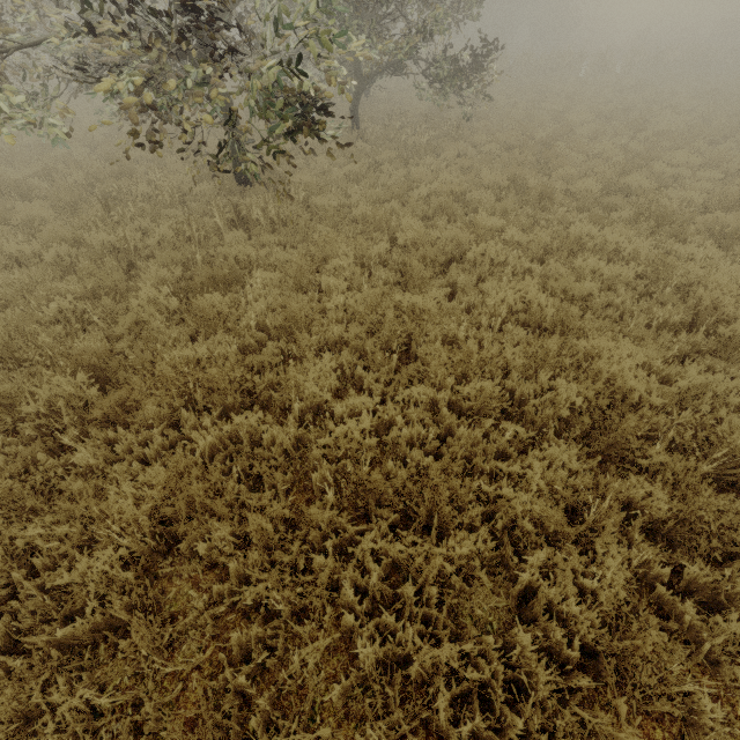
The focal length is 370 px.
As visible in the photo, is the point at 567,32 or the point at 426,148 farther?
the point at 567,32

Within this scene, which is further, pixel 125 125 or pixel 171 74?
pixel 125 125

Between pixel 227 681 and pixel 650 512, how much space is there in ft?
11.9

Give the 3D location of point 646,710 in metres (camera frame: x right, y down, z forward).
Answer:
(1.90, 2.34, 2.54)

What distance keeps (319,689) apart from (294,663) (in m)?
0.34

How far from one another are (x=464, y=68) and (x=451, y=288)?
10.1 meters

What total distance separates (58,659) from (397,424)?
3290mm

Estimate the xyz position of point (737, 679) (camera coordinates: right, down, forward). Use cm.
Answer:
(264, 222, 266)

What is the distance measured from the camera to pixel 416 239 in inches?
267

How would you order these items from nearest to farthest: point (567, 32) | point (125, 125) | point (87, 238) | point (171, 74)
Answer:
point (171, 74) < point (87, 238) < point (125, 125) < point (567, 32)

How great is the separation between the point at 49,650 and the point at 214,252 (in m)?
5.83

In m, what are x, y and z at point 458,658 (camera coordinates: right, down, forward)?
(0.61, 1.99, 2.55)

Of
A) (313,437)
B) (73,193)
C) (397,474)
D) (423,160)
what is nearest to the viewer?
(397,474)

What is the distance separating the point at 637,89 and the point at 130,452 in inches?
1169

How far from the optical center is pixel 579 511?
328 centimetres

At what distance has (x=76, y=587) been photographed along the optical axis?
2.88 m

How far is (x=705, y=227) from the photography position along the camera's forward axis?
7.47 m

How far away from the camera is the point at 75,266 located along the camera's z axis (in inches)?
271

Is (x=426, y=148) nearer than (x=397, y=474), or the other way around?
(x=397, y=474)

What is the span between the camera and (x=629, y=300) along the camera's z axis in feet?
17.9

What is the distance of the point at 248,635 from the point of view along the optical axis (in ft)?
8.66

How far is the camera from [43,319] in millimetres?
5402
